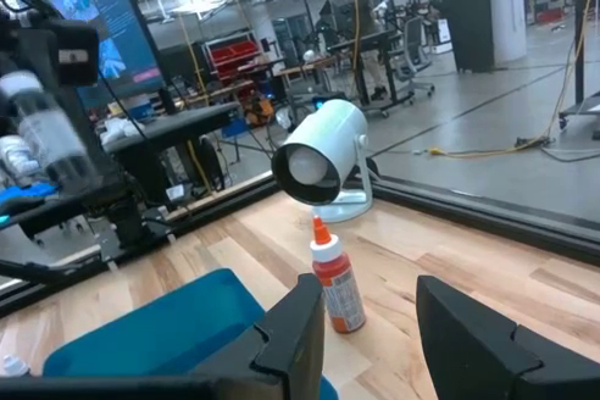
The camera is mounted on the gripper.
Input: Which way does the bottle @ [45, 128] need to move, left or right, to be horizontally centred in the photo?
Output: Right.
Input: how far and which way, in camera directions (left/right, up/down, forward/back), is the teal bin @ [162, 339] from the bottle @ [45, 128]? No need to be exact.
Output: Right 2 in; down 8 in; forward 5 in.
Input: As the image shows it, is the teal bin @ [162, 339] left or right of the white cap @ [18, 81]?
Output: Right.
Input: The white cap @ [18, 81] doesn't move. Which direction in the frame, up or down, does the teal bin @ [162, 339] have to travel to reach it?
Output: Up.
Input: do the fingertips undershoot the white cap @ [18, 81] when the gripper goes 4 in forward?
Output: Yes.
